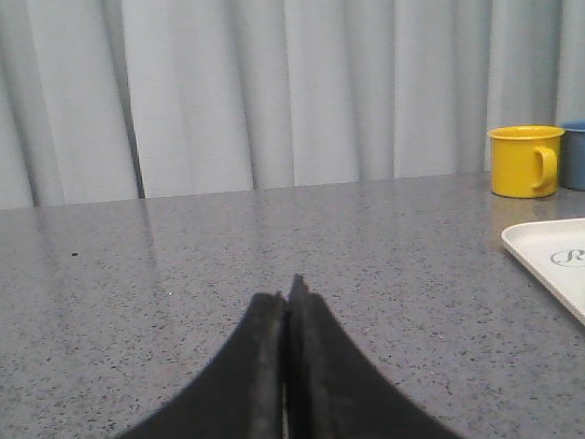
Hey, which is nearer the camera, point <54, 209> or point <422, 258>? Point <422, 258> sits closer.
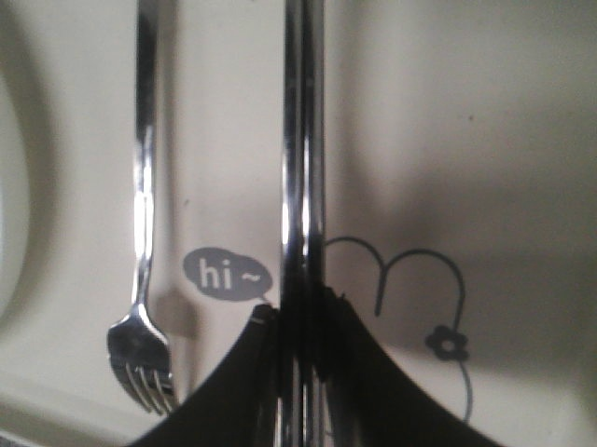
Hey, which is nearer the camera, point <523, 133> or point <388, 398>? Point <388, 398> sits closer.
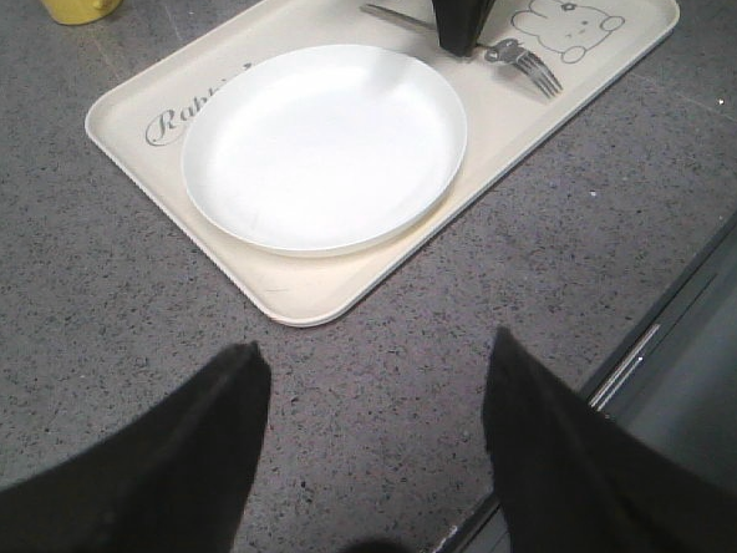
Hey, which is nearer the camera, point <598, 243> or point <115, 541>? Point <115, 541> sits closer.
